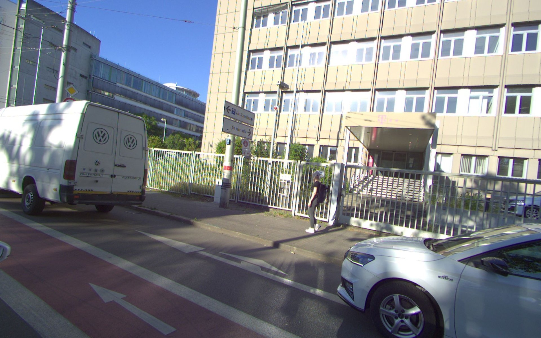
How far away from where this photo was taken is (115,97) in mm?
63767

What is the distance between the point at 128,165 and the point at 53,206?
2049mm

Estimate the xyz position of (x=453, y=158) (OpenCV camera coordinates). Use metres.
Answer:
(14.71, -1.40, 22.50)

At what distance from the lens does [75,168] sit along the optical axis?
563cm

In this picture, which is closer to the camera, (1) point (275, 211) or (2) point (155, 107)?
(1) point (275, 211)

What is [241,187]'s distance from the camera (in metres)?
11.5

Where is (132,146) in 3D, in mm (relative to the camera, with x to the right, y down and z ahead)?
(-3324, -688, 6657)

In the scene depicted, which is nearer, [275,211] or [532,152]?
[275,211]

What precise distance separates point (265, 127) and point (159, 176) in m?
18.3

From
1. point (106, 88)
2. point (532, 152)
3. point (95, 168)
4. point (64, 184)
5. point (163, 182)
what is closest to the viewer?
point (64, 184)

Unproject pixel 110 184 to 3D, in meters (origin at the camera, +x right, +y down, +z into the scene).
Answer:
(-3.63, 0.16, 6.23)

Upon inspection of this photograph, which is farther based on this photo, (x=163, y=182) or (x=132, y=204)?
(x=163, y=182)

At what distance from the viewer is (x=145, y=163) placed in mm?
7020

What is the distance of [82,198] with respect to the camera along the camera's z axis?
5.71m

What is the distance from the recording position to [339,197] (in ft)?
30.4

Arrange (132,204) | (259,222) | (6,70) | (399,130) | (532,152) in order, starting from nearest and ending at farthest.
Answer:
(132,204) < (259,222) < (399,130) < (532,152) < (6,70)

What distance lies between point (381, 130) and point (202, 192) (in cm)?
1103

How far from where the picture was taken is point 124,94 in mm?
65627

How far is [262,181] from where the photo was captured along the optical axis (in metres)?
11.4

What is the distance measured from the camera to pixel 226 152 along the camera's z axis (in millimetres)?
16797

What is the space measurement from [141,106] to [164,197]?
6717cm

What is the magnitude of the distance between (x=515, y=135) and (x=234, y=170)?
72.8 feet

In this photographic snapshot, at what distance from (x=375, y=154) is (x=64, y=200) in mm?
23719
